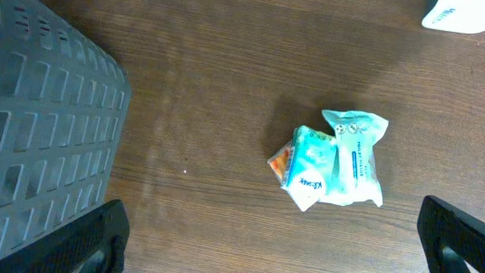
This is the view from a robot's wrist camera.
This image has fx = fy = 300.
Q: Splitting the photo down the middle, which half would be safe to throw away if the packet at x=360, y=127 is needed, left or right?
A: Left
Q: Would turning the camera to the left make the packet at x=360, y=127 drift toward the edge of the frame?
A: Yes
